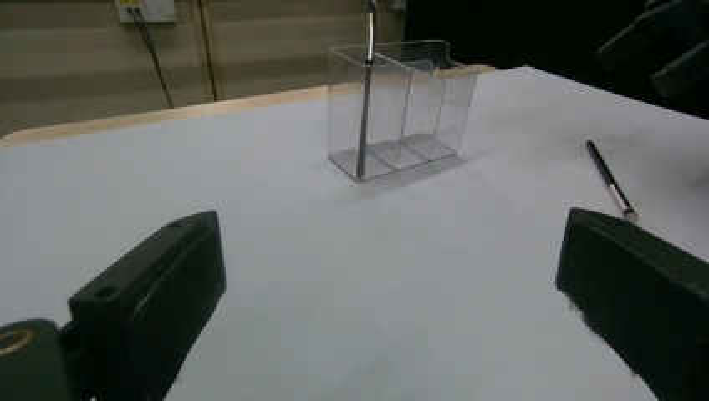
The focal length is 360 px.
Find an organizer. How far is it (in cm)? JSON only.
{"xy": [415, 109], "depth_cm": 30.6}
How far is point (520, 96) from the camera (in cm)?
54.4
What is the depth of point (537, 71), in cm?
66.7
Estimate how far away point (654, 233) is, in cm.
28.8
